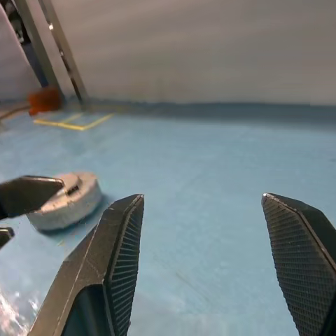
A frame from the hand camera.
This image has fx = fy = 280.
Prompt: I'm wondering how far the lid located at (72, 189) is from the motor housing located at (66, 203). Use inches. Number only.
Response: 1.0

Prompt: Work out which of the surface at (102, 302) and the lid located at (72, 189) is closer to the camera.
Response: surface at (102, 302)

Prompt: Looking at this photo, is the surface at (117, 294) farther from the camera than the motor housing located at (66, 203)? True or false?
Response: false

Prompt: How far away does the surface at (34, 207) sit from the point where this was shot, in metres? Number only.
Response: 0.212

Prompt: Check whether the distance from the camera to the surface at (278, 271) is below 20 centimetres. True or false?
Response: true

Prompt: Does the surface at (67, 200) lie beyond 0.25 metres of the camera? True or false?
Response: true

